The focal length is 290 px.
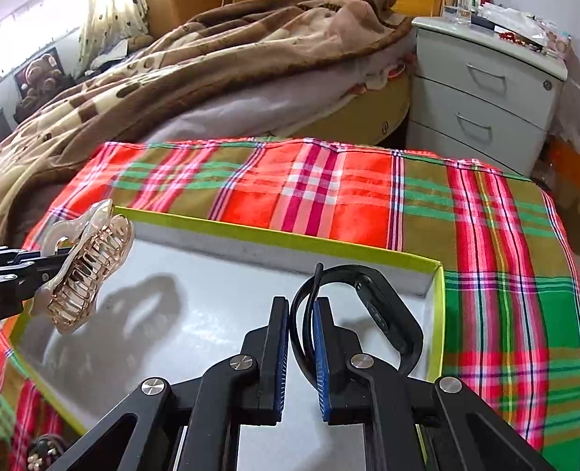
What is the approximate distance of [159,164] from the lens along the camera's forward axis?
0.290 metres

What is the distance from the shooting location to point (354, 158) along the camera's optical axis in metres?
0.241

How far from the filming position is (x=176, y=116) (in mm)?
434

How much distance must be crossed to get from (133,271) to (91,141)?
1.197ft

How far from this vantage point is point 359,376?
0.221ft

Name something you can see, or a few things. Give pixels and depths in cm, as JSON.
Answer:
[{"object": "black wristband watch", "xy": [384, 309], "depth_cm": 12.0}]

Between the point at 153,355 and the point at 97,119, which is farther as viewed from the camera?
the point at 97,119

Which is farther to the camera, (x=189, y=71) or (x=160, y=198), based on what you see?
(x=189, y=71)

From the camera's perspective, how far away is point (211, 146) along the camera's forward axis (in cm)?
29.4

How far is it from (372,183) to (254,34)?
0.869 meters

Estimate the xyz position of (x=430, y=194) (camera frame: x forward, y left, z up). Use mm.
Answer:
(209, -113, 33)

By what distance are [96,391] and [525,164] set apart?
859 mm

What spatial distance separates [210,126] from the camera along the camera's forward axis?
0.451 m

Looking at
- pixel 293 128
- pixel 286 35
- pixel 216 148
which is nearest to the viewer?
pixel 216 148

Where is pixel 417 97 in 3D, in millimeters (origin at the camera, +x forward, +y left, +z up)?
(662, -347, 378)

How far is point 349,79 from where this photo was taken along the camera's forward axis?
55.2cm

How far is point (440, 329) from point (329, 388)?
8.0 cm

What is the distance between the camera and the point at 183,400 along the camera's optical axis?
62 millimetres
